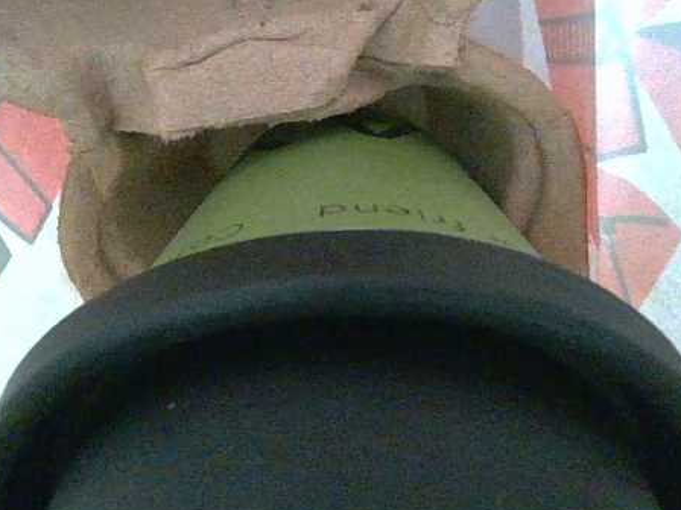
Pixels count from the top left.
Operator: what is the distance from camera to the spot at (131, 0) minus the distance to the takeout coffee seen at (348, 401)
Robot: Roughly 6.4 centimetres farther from the camera.
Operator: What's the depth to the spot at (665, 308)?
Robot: 18.4 centimetres.
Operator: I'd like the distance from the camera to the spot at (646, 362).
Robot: 6.1 centimetres, roughly.
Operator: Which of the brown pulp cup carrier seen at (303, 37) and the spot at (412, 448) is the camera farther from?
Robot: Looks like the brown pulp cup carrier seen at (303, 37).
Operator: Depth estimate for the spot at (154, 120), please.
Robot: Maybe 10.8 centimetres.
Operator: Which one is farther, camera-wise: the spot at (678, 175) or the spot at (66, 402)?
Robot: My answer is the spot at (678, 175).
